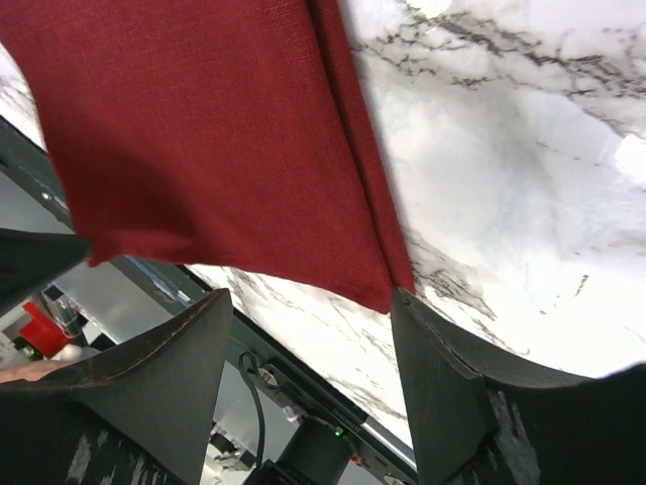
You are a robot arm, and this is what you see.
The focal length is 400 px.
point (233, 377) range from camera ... 0.527 m
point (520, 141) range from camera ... 0.141 m
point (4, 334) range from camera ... 1.744 m
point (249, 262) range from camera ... 0.288 m
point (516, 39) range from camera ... 0.122 m
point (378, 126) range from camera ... 0.168 m
